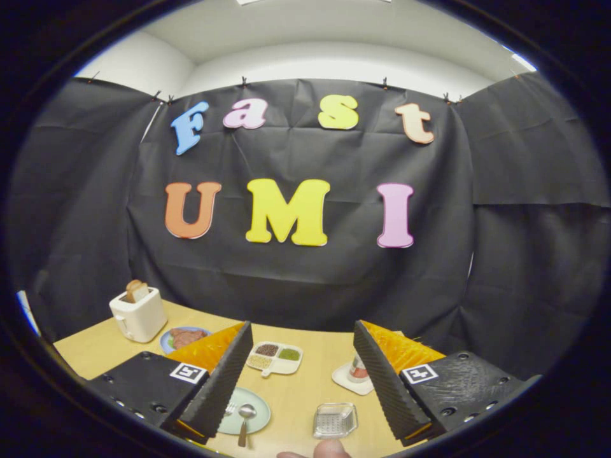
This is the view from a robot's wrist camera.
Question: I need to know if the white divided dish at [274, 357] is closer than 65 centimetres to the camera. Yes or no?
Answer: yes

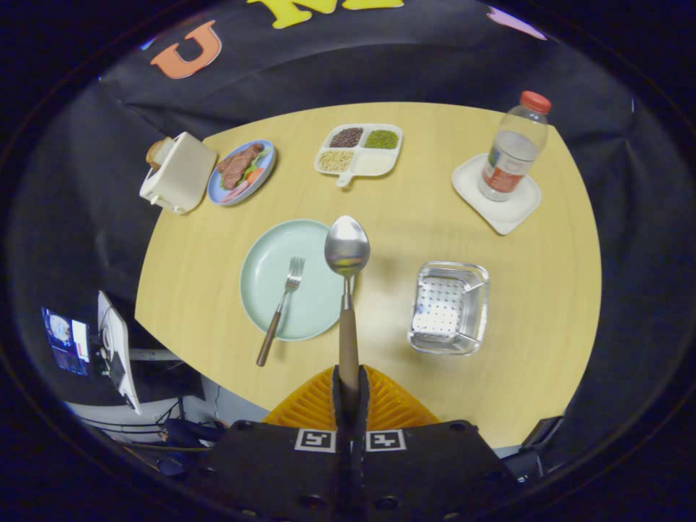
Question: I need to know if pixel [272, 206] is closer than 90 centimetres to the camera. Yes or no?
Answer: yes

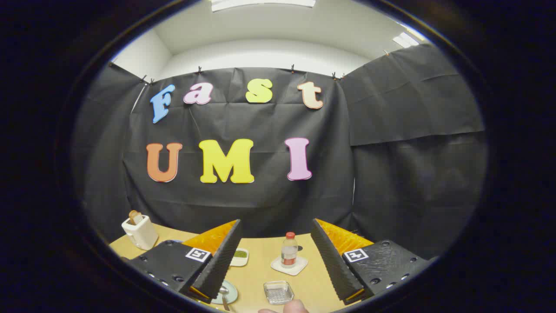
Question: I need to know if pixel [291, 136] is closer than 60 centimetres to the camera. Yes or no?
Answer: no

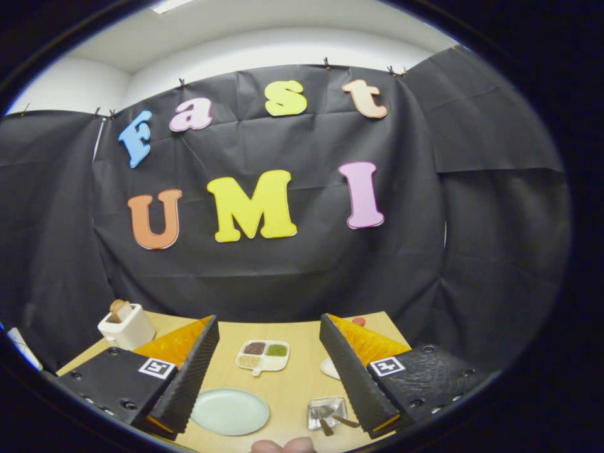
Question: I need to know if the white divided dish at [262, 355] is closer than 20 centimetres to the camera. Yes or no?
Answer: no

